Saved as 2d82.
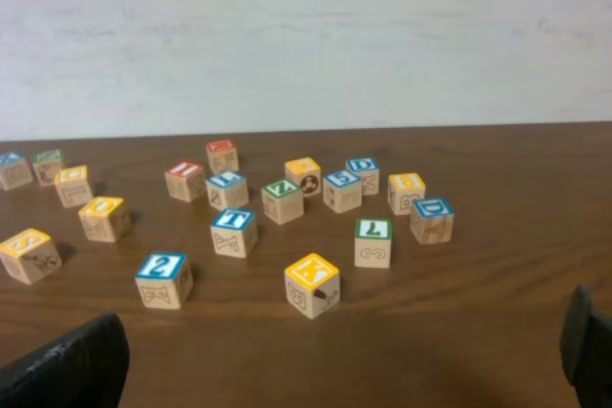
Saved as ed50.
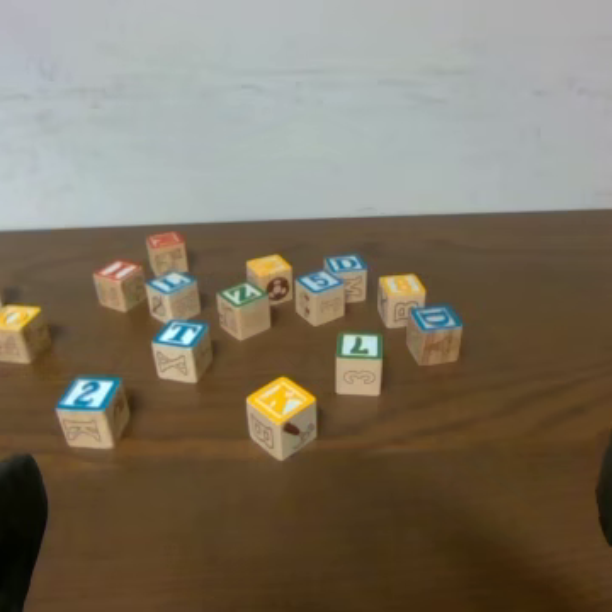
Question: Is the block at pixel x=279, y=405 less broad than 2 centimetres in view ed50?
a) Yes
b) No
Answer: b)

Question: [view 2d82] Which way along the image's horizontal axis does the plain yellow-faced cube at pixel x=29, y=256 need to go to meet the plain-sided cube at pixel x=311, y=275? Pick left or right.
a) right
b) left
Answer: a)

